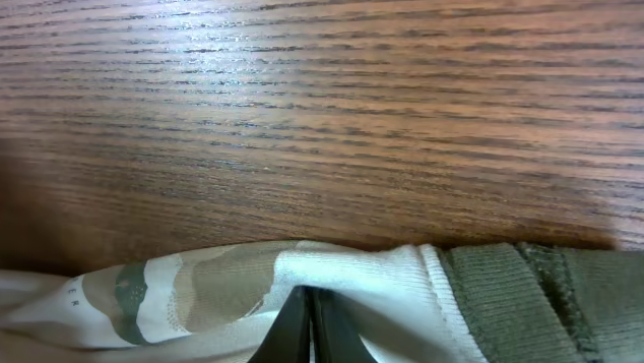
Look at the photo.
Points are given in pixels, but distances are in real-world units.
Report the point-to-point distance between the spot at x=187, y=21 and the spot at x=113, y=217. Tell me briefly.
Around 73 mm.

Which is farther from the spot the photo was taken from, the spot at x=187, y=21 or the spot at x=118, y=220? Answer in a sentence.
It's the spot at x=118, y=220.

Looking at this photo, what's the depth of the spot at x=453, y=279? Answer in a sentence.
Its depth is about 77 mm.

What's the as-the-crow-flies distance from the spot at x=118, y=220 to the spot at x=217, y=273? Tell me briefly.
About 45 mm, straight-line.

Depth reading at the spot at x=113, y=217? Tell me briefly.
114 mm.

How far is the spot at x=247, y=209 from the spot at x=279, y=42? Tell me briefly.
Around 47 mm.

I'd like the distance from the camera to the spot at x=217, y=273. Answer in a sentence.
That's 100 mm.

